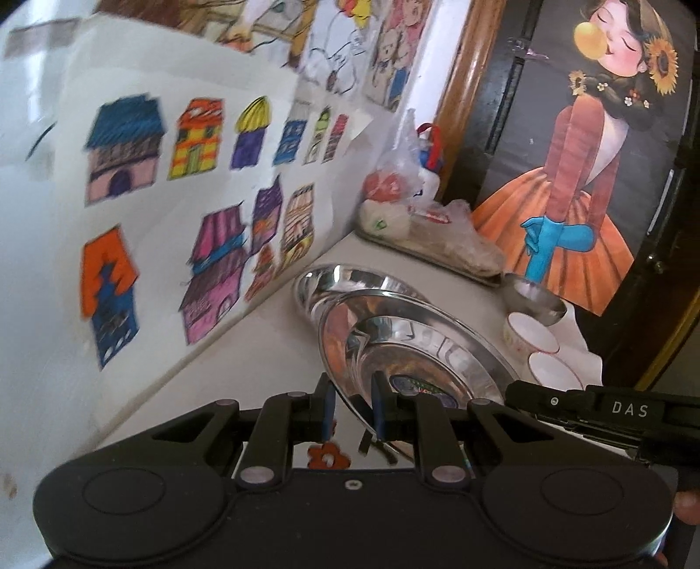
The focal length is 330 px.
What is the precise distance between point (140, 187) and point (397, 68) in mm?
487

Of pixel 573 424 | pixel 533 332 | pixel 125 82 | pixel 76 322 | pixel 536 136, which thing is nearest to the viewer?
pixel 125 82

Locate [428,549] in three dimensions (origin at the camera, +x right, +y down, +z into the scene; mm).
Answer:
(12, 40, 40)

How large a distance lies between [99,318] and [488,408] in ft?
0.607

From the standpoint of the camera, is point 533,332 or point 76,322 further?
point 533,332

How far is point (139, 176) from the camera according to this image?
5.05 inches

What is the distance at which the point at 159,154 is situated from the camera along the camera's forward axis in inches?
5.29

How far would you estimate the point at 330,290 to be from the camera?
358mm

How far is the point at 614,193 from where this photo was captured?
28.47 inches

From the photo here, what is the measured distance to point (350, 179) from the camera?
0.484m

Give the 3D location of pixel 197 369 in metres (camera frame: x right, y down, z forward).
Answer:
(-0.125, 0.055, 0.237)

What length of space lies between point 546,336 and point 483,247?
220mm

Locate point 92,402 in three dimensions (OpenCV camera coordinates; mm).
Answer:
(-158, 61, 144)

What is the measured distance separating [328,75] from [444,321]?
25.1cm

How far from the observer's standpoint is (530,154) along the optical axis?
0.770m

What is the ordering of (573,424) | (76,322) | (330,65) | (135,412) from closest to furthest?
(76,322) → (573,424) → (135,412) → (330,65)

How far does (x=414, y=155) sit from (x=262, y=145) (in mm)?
429

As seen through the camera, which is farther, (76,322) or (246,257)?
(246,257)

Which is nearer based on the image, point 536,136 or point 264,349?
point 264,349

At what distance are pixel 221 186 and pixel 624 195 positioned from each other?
3.594 feet

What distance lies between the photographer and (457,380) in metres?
0.201

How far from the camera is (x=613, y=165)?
68.8 cm

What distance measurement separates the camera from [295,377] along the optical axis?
0.875 ft
